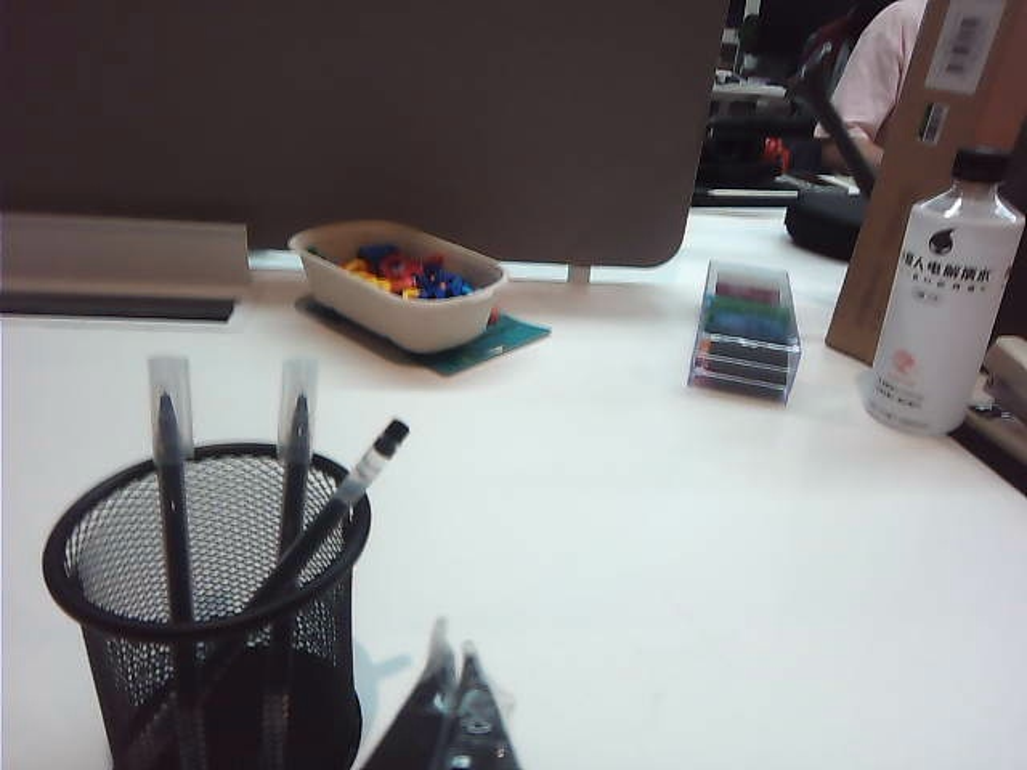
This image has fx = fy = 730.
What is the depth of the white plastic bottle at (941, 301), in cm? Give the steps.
Actual size ≈ 19.1 cm
Edges: (903, 429), (989, 147)
Size in pixels = √((989 - 903)² + (429 - 147)²) = 295 px
Distance = focal length · actual size / size in pixels = 730 · 19.1 / 295 = 47.3 cm
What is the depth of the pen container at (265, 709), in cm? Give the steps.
Actual size ≈ 7.9 cm
Edges: (63, 607), (350, 607)
Size in pixels = 350 - 63 = 287 px
Distance = focal length · actual size / size in pixels = 730 · 7.9 / 287 = 20.1 cm
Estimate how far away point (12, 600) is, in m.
0.313
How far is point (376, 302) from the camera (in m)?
0.531
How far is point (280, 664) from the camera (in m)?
0.211
